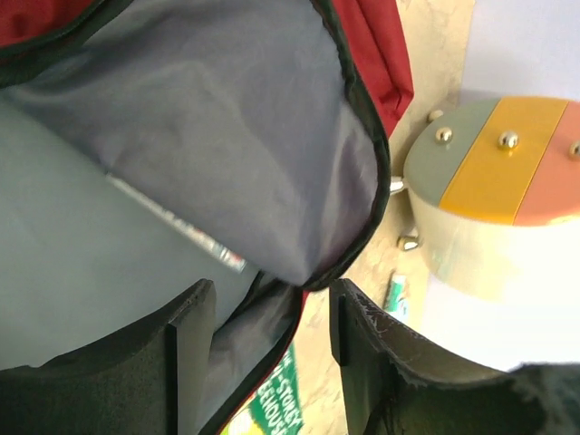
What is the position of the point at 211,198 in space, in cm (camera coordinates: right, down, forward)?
(-4.7, -1.2, 23.6)

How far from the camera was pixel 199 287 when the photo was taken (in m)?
0.128

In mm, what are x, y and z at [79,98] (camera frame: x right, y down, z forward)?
(-91, -51, 169)

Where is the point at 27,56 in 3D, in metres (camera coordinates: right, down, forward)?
(-0.101, -0.062, 0.151)

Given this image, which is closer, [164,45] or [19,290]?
[164,45]

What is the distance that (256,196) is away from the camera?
25.7 centimetres

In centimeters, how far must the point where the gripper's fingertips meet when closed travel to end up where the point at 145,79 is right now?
11.5

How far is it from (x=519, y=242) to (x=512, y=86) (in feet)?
1.086

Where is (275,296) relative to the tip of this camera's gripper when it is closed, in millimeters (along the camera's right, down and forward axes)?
(-10, 50, 227)

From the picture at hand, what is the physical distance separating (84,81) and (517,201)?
0.407 metres

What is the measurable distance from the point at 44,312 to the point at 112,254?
5.0 cm

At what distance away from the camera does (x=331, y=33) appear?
26.1 centimetres

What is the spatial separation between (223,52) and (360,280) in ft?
1.334

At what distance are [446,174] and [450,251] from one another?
0.325 feet

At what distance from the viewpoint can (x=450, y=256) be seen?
0.499m

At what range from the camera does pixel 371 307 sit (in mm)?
111

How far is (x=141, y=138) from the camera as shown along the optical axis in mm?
194

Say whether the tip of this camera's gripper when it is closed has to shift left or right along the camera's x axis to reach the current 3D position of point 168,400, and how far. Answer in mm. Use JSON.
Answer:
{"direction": "left", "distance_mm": 23}

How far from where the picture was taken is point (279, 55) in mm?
230

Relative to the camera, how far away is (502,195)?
0.416m

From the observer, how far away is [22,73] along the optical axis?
0.502ft

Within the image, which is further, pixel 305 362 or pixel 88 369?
pixel 305 362

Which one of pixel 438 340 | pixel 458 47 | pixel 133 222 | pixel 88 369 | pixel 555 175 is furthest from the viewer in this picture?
pixel 438 340

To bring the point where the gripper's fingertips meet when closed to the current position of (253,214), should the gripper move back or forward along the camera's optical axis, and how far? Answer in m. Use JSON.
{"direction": "forward", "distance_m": 0.113}

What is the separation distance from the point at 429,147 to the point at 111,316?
425mm

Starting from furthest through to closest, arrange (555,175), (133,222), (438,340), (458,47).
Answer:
(438,340) → (458,47) → (555,175) → (133,222)
